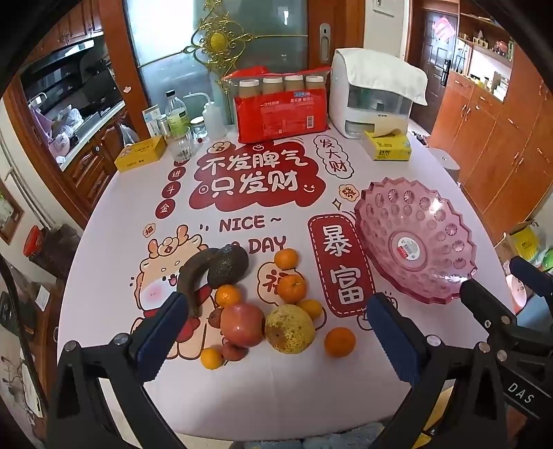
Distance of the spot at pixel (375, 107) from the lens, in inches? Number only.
19.9

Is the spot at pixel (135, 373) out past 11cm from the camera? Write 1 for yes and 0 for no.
0

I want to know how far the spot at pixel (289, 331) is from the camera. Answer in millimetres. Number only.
249

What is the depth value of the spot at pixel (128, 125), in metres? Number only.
1.476

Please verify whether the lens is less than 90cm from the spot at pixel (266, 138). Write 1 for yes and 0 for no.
1

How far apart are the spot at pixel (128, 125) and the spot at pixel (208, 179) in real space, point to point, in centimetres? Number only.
180.4

